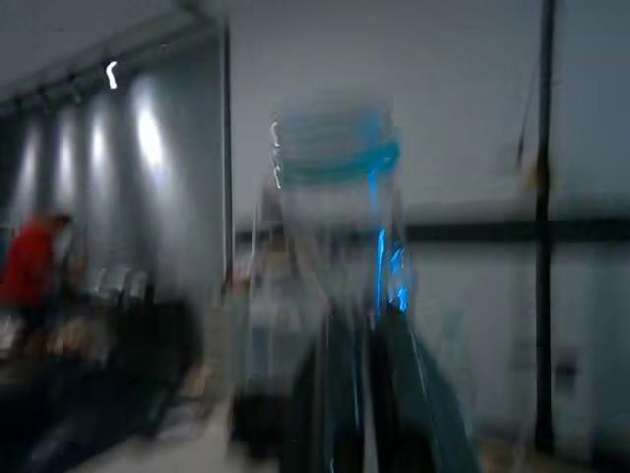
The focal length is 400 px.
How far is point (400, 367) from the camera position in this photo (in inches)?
3.05

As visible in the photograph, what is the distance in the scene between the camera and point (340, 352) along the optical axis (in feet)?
0.275

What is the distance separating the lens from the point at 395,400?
0.073 meters

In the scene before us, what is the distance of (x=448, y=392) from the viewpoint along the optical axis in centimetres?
7.7
